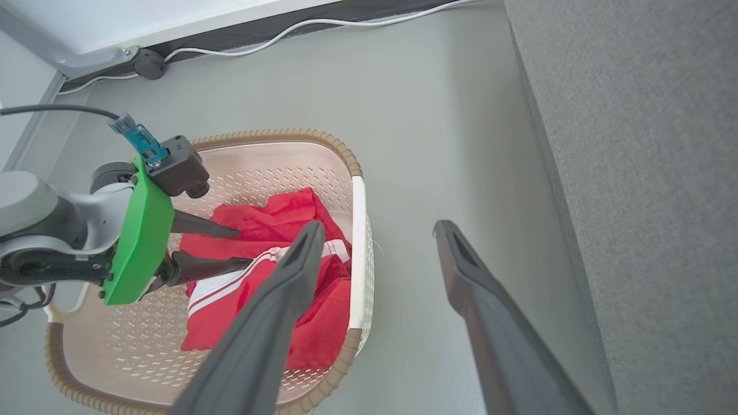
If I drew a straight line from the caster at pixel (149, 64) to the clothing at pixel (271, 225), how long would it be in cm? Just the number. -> 46.1
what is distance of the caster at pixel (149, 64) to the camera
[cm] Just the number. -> 49.9
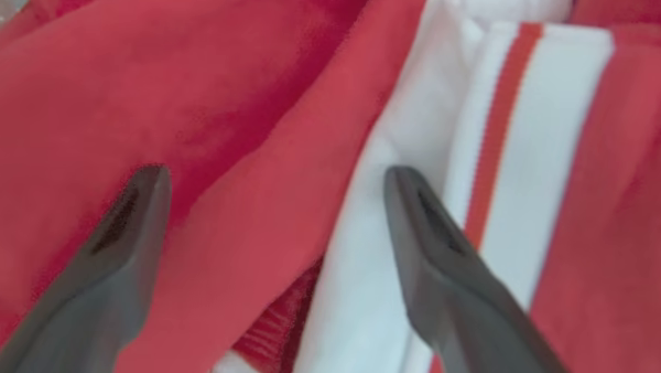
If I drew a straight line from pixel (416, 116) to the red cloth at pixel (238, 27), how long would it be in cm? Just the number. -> 4.0
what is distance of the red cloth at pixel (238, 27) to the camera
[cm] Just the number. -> 10.8
